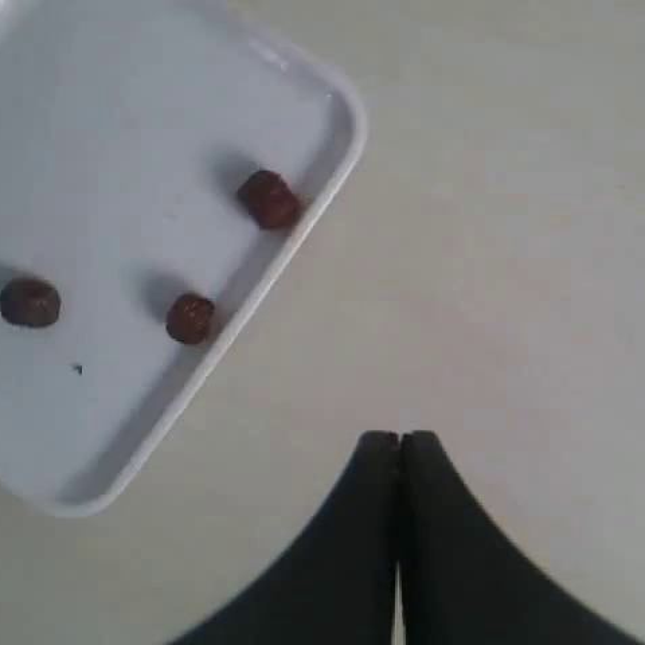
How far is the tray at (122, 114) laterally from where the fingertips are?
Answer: My estimate is 13.2 cm to the left.
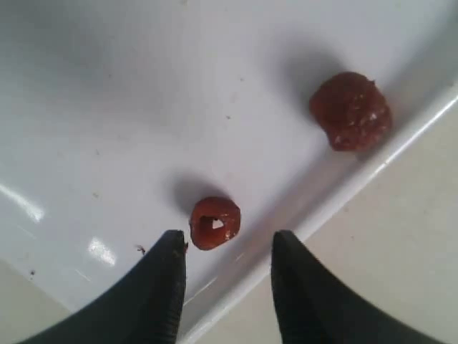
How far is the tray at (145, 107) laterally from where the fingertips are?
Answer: My estimate is 3.5 cm to the left.
